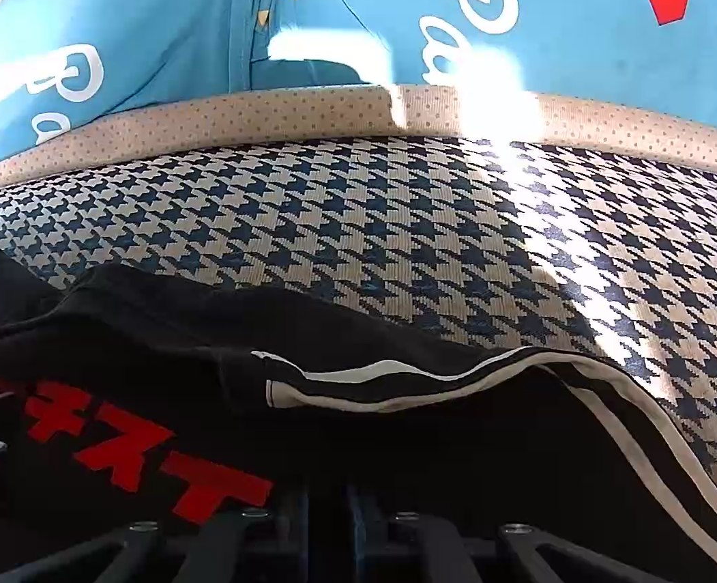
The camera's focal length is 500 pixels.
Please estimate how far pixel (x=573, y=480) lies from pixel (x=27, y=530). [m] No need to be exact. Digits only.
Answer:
0.21
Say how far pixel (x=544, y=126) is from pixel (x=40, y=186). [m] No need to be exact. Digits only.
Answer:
0.39
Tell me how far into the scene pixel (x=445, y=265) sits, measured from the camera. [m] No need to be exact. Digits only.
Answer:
0.25
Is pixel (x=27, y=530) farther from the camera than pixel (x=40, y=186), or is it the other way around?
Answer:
pixel (x=40, y=186)
